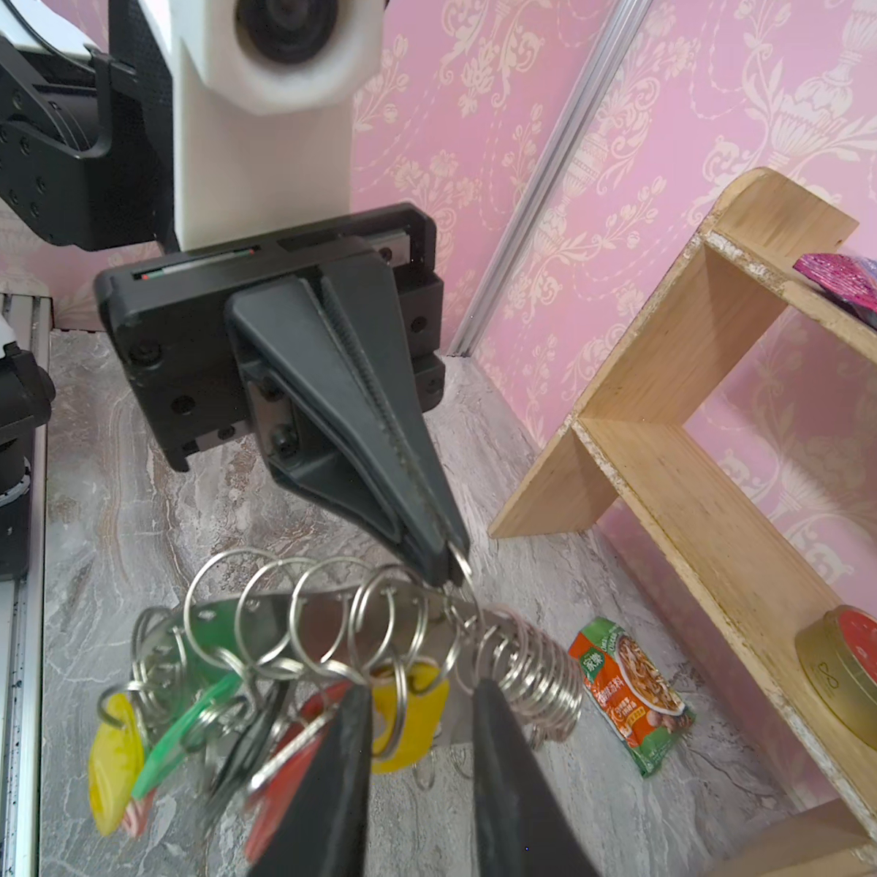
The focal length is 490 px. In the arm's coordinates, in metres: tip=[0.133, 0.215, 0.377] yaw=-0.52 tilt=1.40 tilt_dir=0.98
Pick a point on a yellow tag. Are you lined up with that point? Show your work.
Yellow tag: pixel (424, 722)
Spot straight below the gripper: (397, 730)
Gap right in the picture ≈ 0.007 m
Gap up in the picture ≈ 0.004 m
Picture right, in the arm's axes = (cos(yaw), sin(yaw)) = (cos(-0.52), sin(-0.52)) = (0.868, -0.497)
Picture up, in the arm's axes = (-sin(yaw), cos(yaw)) = (0.497, 0.868)
Move = gap right * picture right + gap up * picture up = 0.007 * (0.868, -0.497) + 0.004 * (0.497, 0.868) = (0.008, 0.000) m
Target = tip + move = (0.133, 0.215) + (0.008, 0.000) = (0.141, 0.215) m
Length of the move = sqrt(0.008^2 + 0.000^2) = 0.008 m
Lined up (within 0.02 m)? 0.008 < 0.02, so yes
